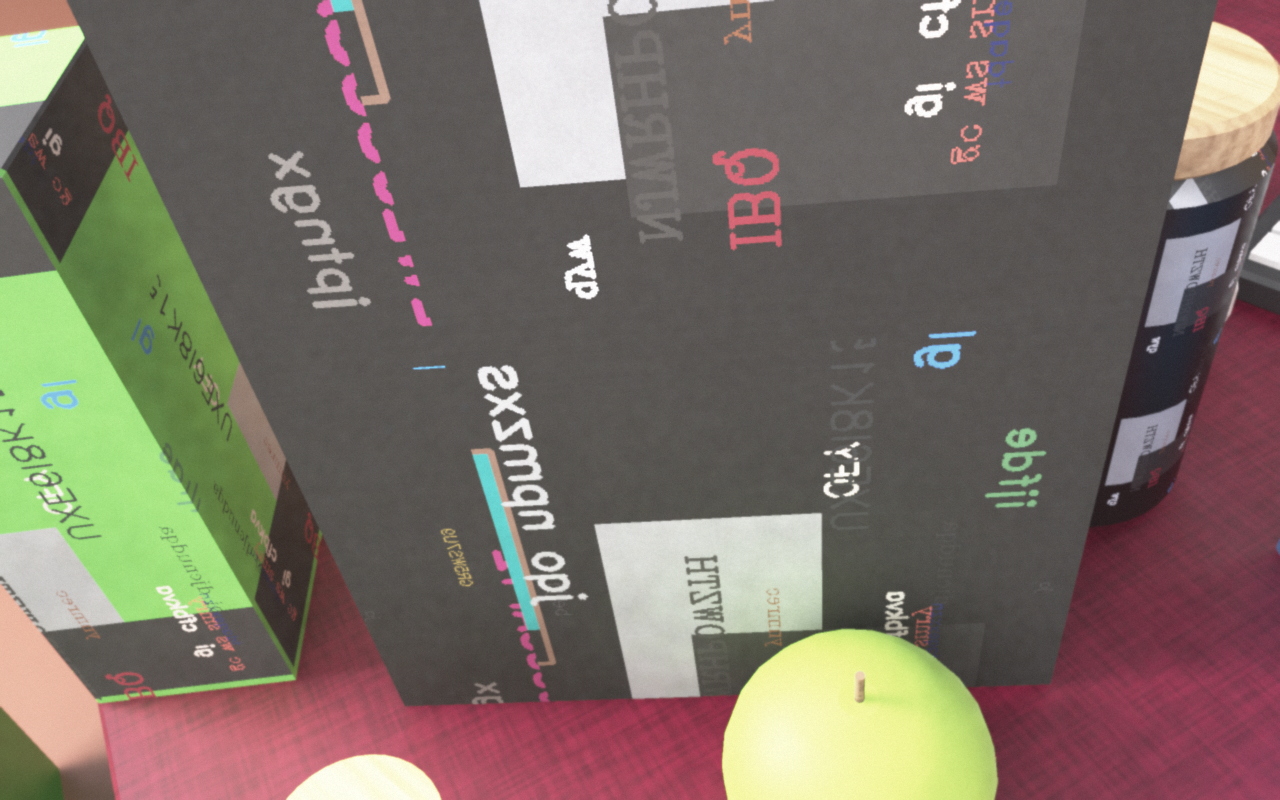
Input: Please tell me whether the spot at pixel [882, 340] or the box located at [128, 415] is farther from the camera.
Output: the box located at [128, 415]
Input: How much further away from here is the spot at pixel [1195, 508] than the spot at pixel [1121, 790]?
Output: 6.5 cm
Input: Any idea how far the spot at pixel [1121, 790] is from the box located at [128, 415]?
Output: 27.9 cm
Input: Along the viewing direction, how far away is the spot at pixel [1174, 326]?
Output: 31.0 cm
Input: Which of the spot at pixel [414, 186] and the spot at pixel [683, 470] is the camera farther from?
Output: the spot at pixel [683, 470]
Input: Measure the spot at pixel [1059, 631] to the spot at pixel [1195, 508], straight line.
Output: 9.3 cm
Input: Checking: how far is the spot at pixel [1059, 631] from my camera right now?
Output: 31.6 cm
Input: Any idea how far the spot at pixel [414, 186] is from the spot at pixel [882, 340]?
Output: 10.3 cm
